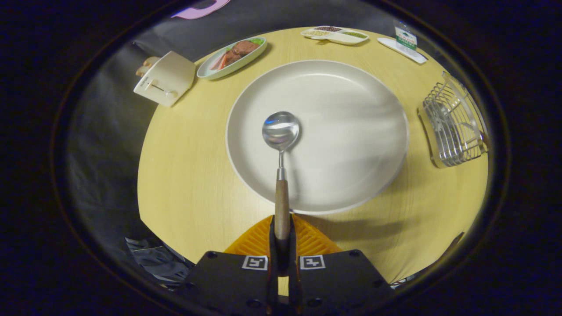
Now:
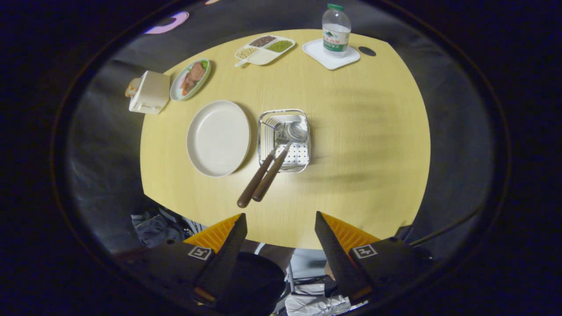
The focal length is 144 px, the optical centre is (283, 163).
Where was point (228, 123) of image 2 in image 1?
[329, 93]
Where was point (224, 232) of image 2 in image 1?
on the gripper
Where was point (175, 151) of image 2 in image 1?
[192, 152]
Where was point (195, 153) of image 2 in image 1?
[243, 150]
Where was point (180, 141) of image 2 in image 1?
[205, 134]
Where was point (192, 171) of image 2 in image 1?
[227, 192]
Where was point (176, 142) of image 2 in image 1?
[197, 136]
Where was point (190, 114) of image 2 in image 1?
[232, 92]
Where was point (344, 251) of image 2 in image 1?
on the gripper
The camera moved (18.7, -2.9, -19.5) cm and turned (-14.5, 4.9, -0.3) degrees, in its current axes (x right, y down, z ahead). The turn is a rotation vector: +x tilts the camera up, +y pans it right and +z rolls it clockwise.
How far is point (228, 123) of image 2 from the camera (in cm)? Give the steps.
Same point in image 1: (329, 93)
Lens distortion: too large to triangulate
Depth: about 33.2 cm
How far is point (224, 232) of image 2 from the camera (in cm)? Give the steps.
Same point in image 1: it moves with the camera, so can't triangulate
Depth: about 9.9 cm
